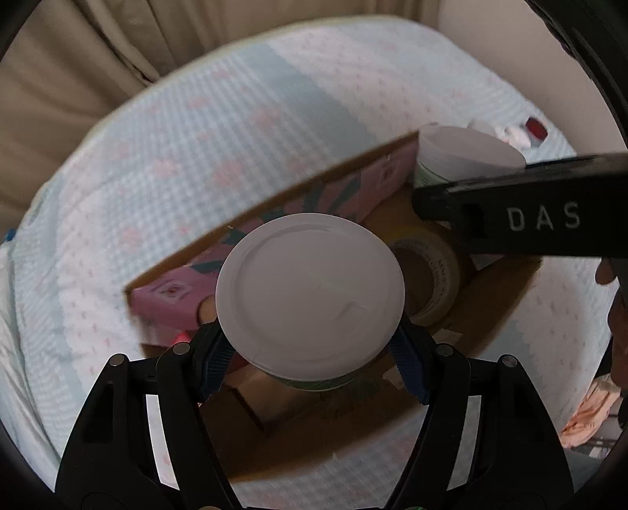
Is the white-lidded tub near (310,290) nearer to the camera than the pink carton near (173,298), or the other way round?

the white-lidded tub

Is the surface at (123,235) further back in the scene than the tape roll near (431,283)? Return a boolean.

true

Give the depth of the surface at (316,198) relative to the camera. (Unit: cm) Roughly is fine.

around 18 cm

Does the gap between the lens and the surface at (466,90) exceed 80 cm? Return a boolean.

false

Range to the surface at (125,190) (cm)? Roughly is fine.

around 29 cm

